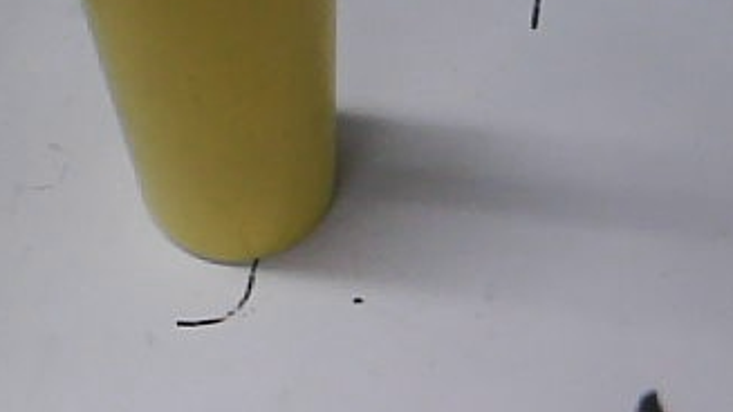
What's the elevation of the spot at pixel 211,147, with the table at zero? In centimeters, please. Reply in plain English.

It's 6.9 cm up.

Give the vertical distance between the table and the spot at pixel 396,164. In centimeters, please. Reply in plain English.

Its height is 0.0 cm.

